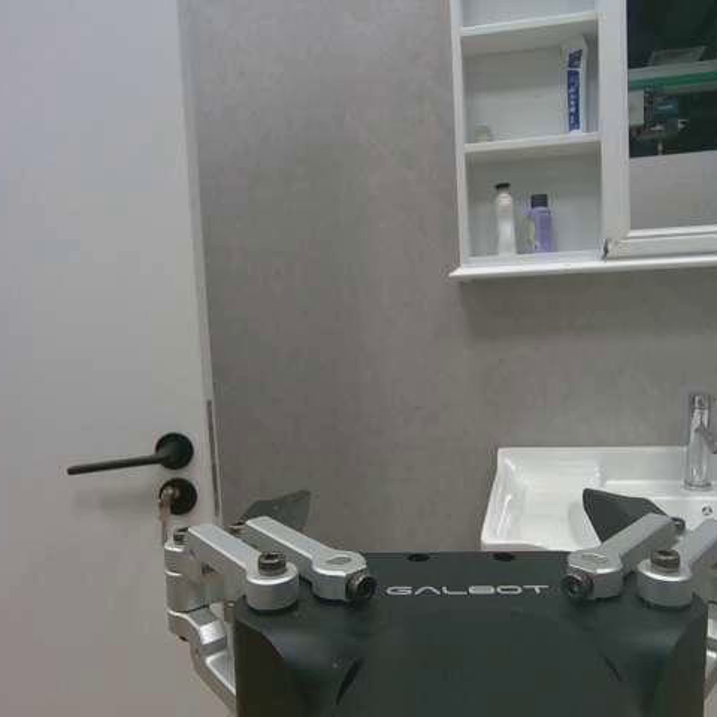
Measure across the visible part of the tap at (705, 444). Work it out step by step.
Physical span ≈ 18.2 cm
Opposite edges: (703, 488), (708, 394)
Span in pixels = √((708 − 703)² + (488 − 394)²) = 94 px
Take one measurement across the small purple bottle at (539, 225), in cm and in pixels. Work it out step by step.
Physical span ≈ 10.9 cm
Opposite edges: (536, 194), (542, 251)
Span in pixels = √((542 − 536)² + (251 − 194)²) = 57 px
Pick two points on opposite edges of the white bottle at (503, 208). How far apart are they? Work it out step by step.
Physical span ≈ 13.7 cm
Opposite edges: (502, 182), (507, 254)
Span in pixels = √((507 − 502)² + (254 − 182)²) = 72 px
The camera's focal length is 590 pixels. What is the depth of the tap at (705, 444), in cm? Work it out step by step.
Distance from the camera = focal length × physical span ÷ span in pixels = 590 × 18.2 ÷ 94 = 114.2 cm
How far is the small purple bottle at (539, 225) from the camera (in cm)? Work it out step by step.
Distance from the camera = focal length × physical span ÷ span in pixels = 590 × 10.9 ÷ 57 = 112.8 cm
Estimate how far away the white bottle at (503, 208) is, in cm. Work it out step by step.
Distance from the camera = focal length × physical span ÷ span in pixels = 590 × 13.7 ÷ 72 = 112.3 cm
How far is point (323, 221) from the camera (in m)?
1.26
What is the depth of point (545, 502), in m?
1.10
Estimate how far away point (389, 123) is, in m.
1.21
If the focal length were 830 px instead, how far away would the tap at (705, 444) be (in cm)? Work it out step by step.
Distance from the camera = focal length × physical span ÷ span in pixels = 830 × 18.2 ÷ 94 = 160.7 cm
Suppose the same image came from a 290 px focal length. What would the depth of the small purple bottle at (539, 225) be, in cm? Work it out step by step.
Distance from the camera = focal length × physical span ÷ span in pixels = 290 × 10.9 ÷ 57 = 55.5 cm
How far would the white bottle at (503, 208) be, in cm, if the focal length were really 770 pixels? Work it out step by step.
Distance from the camera = focal length × physical span ÷ span in pixels = 770 × 13.7 ÷ 72 = 146.5 cm
